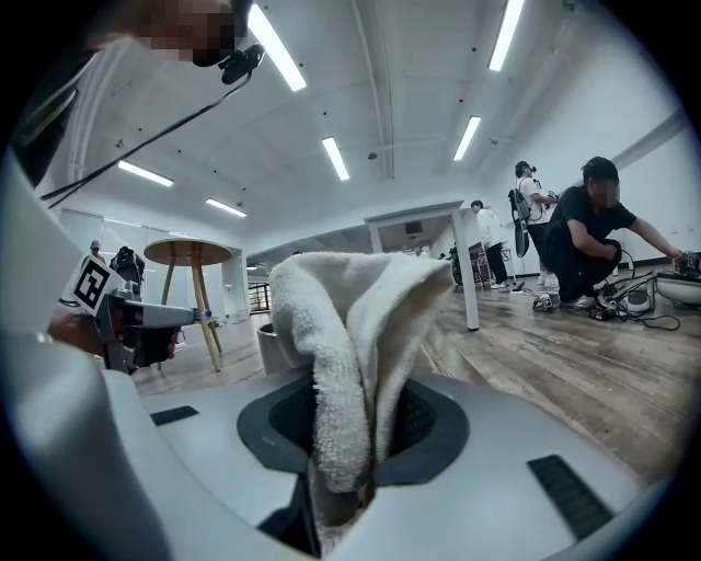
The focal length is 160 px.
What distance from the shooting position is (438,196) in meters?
4.006

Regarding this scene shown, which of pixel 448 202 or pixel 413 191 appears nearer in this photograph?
pixel 448 202

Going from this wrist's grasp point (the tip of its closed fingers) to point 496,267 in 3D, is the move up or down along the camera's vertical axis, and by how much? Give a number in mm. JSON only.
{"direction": "up", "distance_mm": 302}

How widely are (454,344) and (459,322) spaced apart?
16.79 inches

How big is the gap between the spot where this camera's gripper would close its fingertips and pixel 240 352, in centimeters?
135.2

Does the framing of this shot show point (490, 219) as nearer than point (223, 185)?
Yes

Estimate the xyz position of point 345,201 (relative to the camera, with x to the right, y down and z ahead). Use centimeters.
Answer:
(-22.9, -237.9, 458.5)

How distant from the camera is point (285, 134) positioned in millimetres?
2574

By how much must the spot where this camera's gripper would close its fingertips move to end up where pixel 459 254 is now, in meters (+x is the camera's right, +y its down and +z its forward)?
(0.614, -0.207, 0.739)

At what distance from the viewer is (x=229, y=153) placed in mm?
2597

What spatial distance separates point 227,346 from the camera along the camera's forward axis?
3.903ft

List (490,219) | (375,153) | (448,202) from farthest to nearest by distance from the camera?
1. (375,153)
2. (490,219)
3. (448,202)

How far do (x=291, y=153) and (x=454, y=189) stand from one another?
435.1cm

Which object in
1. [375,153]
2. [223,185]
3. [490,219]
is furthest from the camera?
[223,185]

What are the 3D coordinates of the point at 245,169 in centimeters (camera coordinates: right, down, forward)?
(-267.0, -279.6, 321.2)

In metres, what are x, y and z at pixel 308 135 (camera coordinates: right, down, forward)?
(-0.936, -3.049, 2.712)

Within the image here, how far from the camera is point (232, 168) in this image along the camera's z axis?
301.8 cm

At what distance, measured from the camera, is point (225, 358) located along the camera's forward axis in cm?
88.4

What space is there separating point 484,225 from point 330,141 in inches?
117.52

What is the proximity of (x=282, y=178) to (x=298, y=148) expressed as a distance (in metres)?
1.114

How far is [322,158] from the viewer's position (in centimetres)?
343.6

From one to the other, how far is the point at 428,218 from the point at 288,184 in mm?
4678

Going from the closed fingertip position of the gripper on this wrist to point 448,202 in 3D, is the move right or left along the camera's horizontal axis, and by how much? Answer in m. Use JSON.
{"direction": "right", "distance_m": 0.548}

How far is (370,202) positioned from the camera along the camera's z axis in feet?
14.576

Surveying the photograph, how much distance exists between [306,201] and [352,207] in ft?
5.026

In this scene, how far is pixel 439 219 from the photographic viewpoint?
92.9 cm

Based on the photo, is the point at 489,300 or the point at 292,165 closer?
the point at 489,300
